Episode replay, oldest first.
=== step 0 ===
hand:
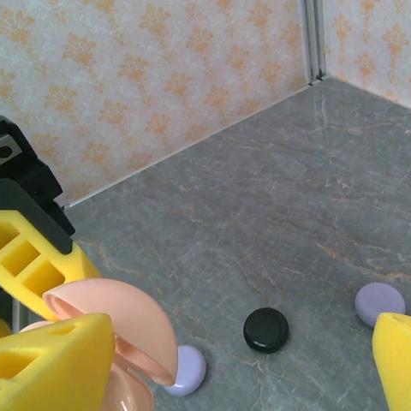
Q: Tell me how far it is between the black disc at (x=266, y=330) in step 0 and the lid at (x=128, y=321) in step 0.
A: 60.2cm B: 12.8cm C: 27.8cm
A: C
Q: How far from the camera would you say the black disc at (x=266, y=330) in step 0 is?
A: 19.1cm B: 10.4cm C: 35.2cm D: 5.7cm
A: C
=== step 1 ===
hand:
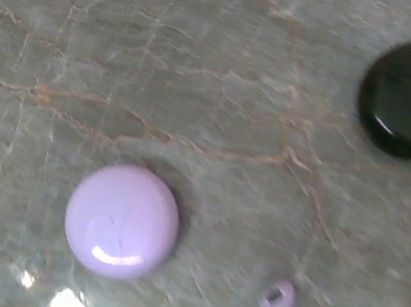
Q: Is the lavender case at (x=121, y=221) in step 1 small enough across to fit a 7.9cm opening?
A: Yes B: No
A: A
